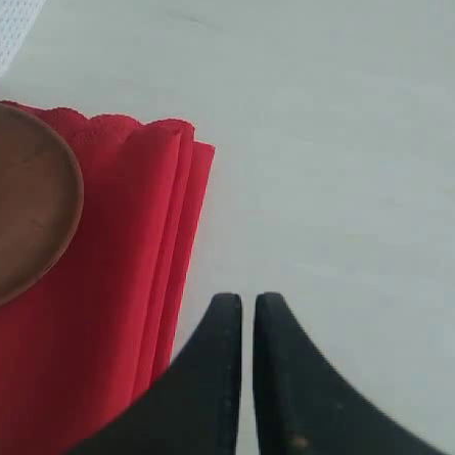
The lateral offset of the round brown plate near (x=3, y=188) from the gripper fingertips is 14 cm left.
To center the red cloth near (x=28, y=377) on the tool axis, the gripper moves 11 cm left and 11 cm down.
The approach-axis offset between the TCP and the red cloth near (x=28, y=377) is 11 cm.
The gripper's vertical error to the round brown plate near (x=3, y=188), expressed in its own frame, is 3 cm down.
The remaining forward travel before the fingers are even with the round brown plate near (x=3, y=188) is 19 cm.
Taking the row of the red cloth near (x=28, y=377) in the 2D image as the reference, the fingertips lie above it.
